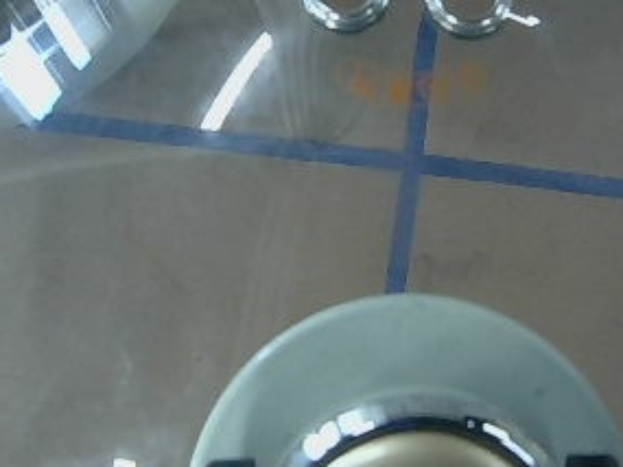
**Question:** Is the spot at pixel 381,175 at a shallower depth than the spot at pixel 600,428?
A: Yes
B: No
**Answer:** B

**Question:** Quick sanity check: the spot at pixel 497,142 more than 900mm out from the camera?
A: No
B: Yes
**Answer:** A

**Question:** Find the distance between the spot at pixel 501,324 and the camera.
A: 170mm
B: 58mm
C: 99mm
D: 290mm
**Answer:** A

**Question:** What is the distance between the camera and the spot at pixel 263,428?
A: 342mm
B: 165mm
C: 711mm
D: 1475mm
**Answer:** B

